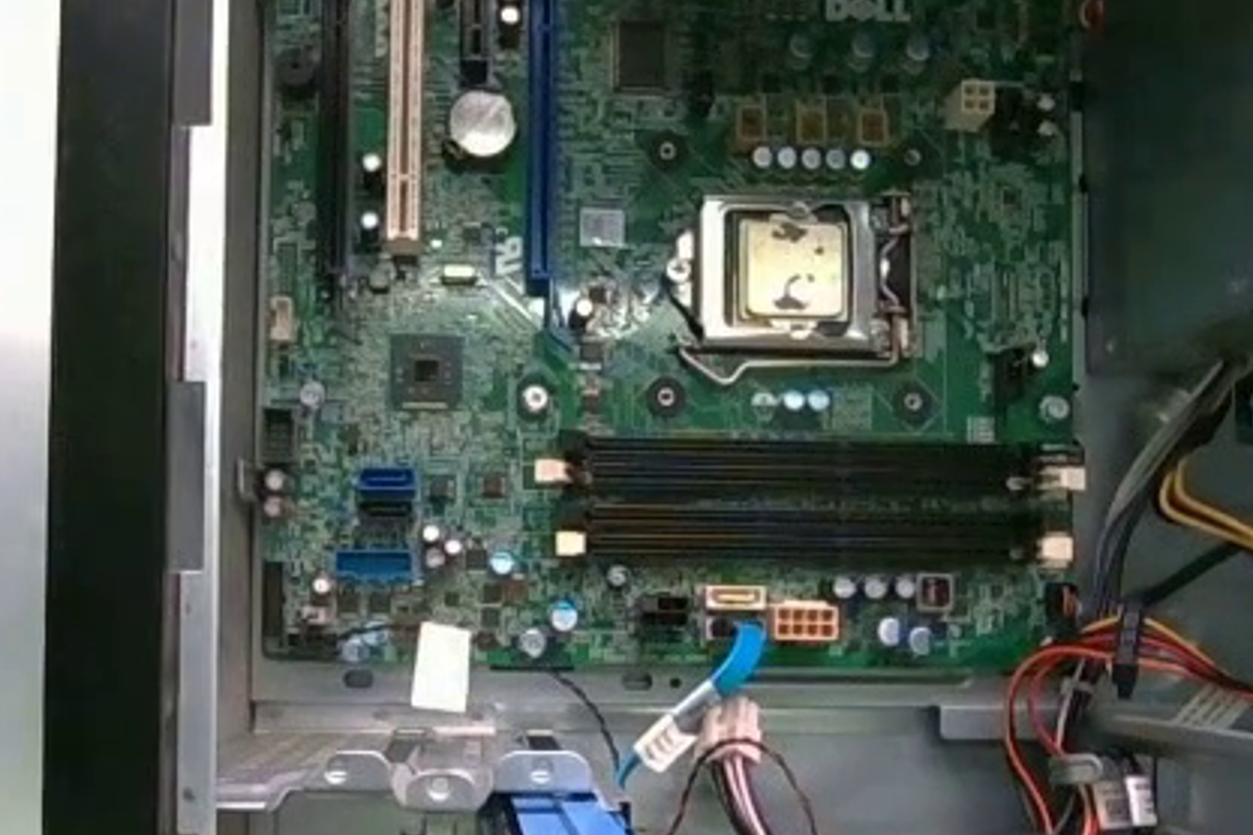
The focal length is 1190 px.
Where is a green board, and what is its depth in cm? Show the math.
Location: (824, 49)
Edge pixels: (267, 264), (1069, 277)
Size in pixels = √((1069 - 267)² + (277 - 264)²) = 802 px
Physical size ≈ 24.6 cm
Distance = focal length · physical size / size in pixels = 1190 · 24.6 / 802 = 36.5 cm
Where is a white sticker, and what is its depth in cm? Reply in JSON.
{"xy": [446, 647], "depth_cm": 30.5}
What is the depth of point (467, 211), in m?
0.36
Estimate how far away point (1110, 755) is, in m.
0.33
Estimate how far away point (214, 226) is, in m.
0.21
